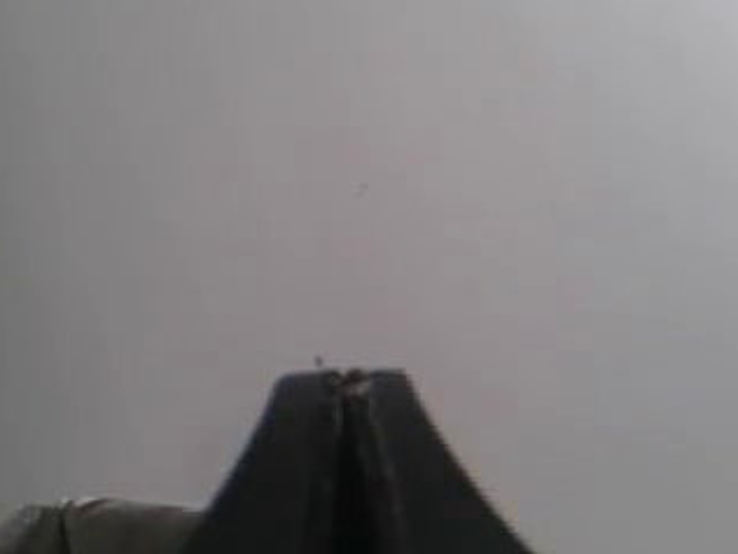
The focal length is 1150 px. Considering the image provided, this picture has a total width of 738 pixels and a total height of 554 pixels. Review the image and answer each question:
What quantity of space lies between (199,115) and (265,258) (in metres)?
0.111

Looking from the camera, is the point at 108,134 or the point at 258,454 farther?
the point at 108,134

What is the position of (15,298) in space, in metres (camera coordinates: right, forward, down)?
(-0.224, 0.726, 0.013)

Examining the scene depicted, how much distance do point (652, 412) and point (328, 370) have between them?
1.078 ft

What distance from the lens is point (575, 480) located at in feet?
3.136

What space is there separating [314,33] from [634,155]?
1.055 feet

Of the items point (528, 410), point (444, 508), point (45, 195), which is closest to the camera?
point (444, 508)

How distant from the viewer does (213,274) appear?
797 millimetres

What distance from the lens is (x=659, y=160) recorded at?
1016 mm

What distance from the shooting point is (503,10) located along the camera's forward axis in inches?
36.92

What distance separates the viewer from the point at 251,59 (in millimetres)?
818

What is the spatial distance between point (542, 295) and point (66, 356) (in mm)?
394

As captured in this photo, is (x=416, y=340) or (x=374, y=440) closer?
(x=374, y=440)

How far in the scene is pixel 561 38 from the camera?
96.8 cm

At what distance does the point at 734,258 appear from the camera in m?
1.054

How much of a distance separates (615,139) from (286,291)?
343 millimetres

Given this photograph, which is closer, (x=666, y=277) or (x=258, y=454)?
(x=258, y=454)

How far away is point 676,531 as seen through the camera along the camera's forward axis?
3.299 ft

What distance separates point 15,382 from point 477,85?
427 mm

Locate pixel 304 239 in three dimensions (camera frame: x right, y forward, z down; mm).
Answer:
(-47, 836, -27)

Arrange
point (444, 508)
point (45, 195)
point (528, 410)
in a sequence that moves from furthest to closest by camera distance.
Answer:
point (528, 410) > point (45, 195) > point (444, 508)

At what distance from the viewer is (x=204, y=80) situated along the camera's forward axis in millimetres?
799

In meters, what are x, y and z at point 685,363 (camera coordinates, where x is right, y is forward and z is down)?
(0.272, 1.020, 0.073)
